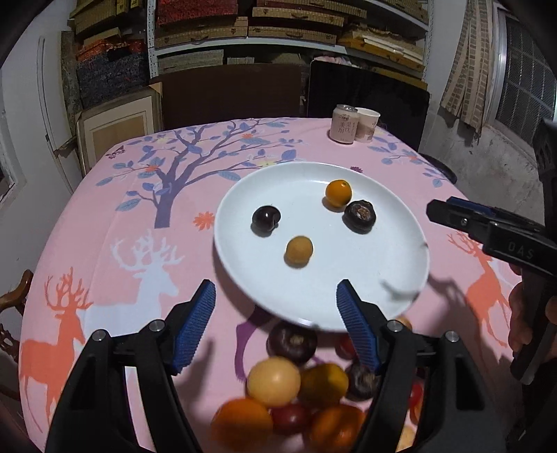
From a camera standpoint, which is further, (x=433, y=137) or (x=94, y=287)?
(x=433, y=137)

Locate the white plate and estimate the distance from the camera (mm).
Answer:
[366, 278], 215 mm

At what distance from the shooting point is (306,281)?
211 mm

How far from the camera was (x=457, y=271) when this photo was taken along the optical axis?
0.745 ft

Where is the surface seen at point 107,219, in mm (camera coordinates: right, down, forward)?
(-260, -16, 256)

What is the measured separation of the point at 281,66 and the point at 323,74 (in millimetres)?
251

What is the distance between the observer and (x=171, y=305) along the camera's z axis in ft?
0.619

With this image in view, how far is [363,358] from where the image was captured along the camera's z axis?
69 mm

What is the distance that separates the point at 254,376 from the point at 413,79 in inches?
71.39

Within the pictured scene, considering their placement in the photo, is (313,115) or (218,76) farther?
(313,115)

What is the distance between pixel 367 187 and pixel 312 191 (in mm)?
87

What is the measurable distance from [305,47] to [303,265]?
4.497 ft

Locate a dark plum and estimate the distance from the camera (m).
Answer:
[266,221], 0.238 m

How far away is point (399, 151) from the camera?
480 millimetres

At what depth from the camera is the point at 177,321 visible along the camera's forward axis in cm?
7.7

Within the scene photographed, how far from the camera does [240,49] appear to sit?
36.12 inches

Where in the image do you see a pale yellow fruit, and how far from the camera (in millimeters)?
(299, 251), 213 millimeters

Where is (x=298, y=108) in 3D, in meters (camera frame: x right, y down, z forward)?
(0.144, -0.752, 1.170)

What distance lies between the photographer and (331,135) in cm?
48.8

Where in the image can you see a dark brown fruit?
[359, 216]

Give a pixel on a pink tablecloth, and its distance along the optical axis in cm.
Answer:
(122, 216), 26.3 cm

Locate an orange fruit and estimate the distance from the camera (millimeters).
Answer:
[338,193], 272 millimeters

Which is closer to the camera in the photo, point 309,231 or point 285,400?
point 285,400
